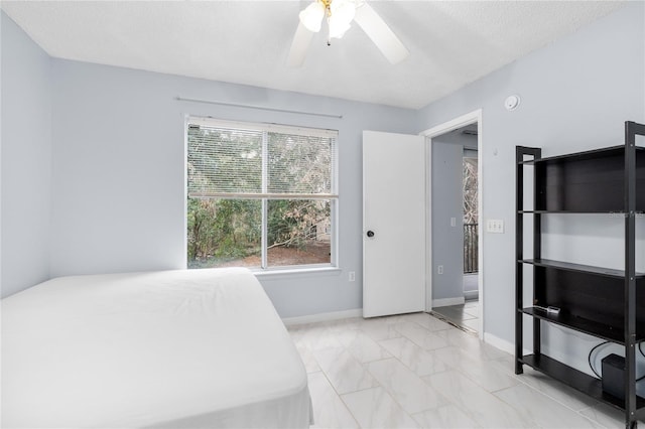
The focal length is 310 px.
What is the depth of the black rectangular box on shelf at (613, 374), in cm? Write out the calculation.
Opposite edges: (613, 353), (613, 397)
Actual size ≈ 24.3 cm
Size in the image = 397 - 353 = 44 px
Depth = focal length · actual size / size in the image = 310 · 24.3 / 44 = 171.2 cm
